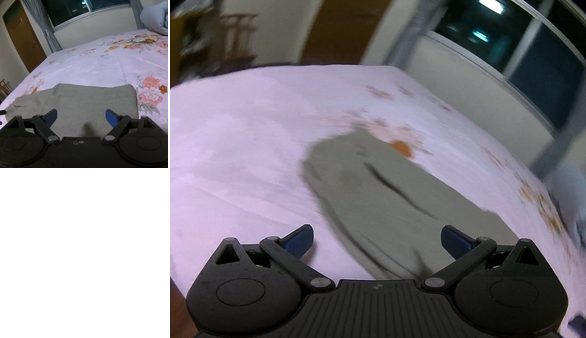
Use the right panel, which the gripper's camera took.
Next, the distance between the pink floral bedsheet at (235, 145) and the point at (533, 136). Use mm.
1961
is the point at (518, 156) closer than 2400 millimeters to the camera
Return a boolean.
true
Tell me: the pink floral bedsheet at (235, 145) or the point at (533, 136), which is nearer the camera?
pink floral bedsheet at (235, 145)
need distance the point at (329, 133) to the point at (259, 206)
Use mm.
180
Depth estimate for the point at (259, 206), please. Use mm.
162
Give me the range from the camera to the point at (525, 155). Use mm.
1403
